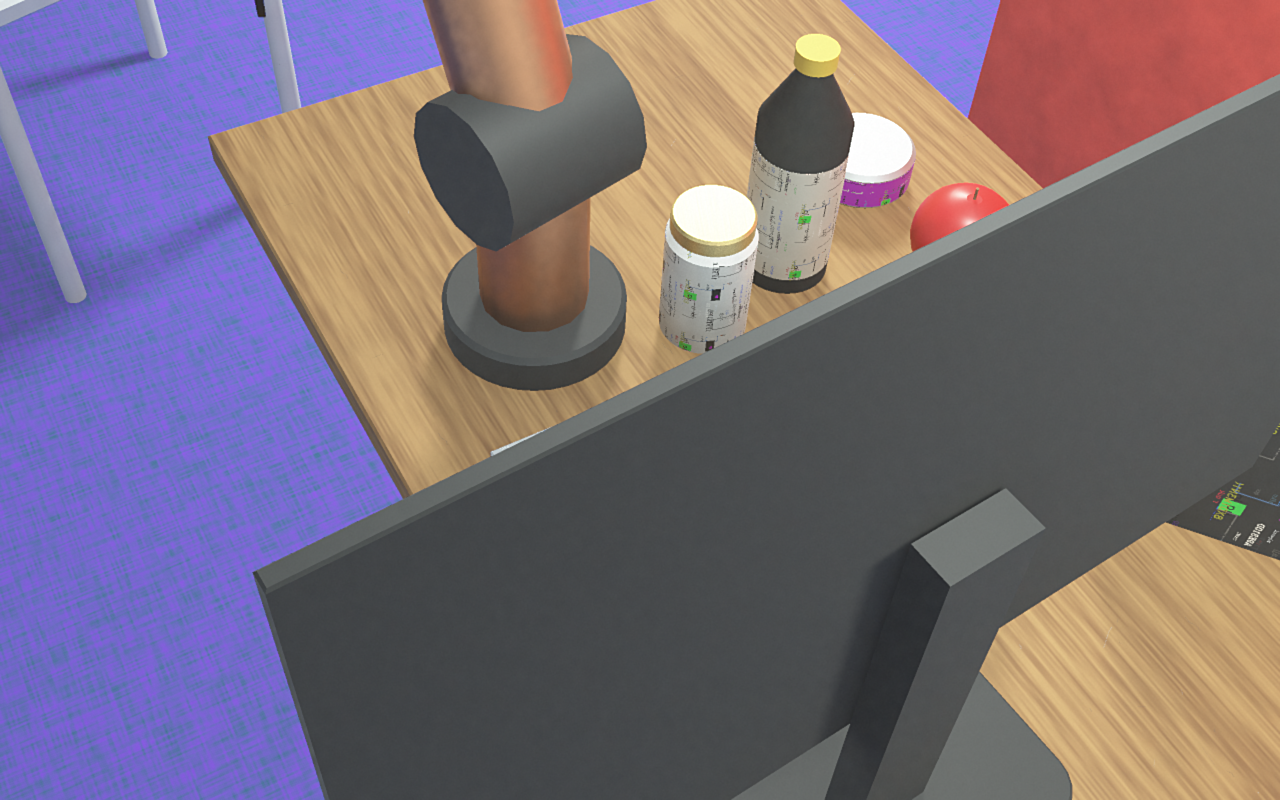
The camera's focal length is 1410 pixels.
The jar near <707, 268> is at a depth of 96.0 centimetres.
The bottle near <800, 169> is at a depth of 98.2 centimetres.
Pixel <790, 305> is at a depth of 107.0 centimetres.
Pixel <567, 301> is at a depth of 98.4 centimetres.
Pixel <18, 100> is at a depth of 217.2 centimetres.
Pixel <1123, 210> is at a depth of 49.6 centimetres.
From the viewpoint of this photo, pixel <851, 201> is 113.3 centimetres away.
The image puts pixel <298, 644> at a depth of 38.2 centimetres.
